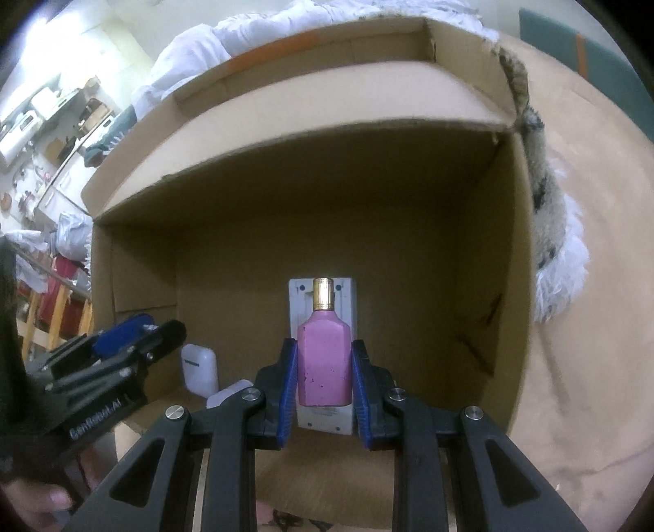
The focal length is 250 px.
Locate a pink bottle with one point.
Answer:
[323,360]

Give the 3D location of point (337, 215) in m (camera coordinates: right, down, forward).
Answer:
(0.009, -0.050, 0.181)

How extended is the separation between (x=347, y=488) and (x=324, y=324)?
0.353 feet

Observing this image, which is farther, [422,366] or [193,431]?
[422,366]

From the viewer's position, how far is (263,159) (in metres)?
0.096

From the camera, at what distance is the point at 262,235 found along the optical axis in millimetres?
202

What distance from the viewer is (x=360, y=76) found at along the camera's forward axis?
0.121m

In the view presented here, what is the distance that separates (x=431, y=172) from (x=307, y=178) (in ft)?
0.205

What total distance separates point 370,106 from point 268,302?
163 mm

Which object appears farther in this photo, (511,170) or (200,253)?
(200,253)

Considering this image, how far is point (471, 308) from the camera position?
130 millimetres

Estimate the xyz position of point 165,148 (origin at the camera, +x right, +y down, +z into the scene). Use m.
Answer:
(-0.130, -0.110, 0.152)

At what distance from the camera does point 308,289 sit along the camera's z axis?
17.2 centimetres

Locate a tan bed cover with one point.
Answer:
(592, 327)

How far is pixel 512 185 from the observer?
0.066m

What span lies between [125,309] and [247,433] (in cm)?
20.0

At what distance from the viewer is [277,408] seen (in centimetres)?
7.2

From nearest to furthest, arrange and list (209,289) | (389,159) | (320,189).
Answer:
(389,159) < (320,189) < (209,289)

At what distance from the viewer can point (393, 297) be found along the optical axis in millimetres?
171
